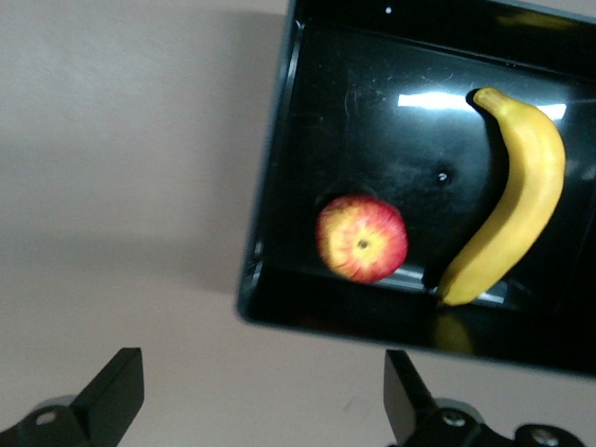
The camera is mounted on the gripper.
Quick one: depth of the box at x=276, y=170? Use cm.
It's about 36.8 centimetres away.
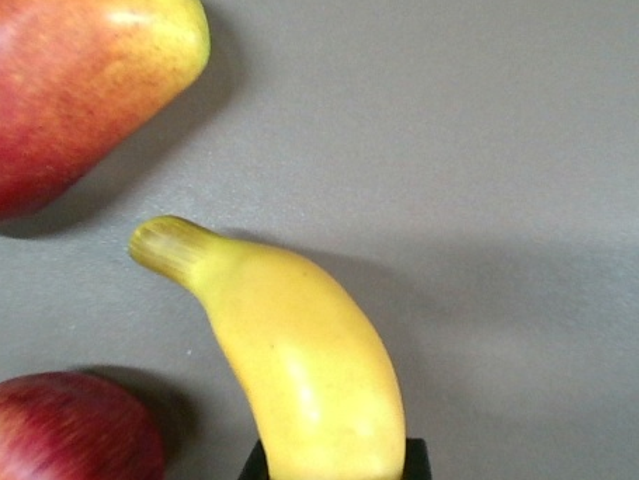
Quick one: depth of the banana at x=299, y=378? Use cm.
It's about 13.0 centimetres away.
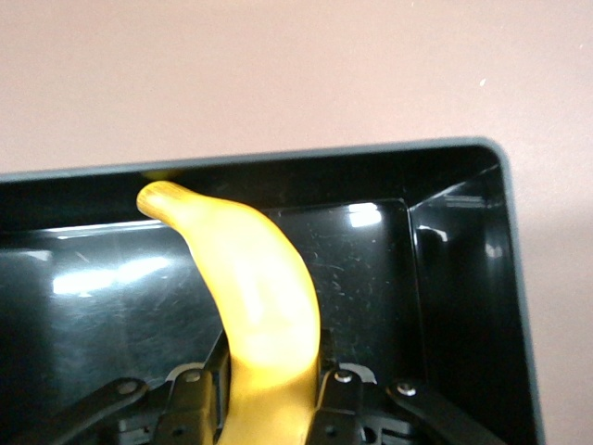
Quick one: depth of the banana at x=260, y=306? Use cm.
It's about 13.1 centimetres away.
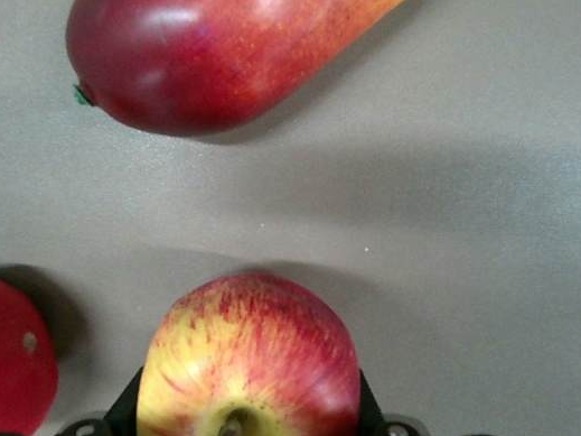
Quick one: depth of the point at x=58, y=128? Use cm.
It's about 17.6 centimetres away.
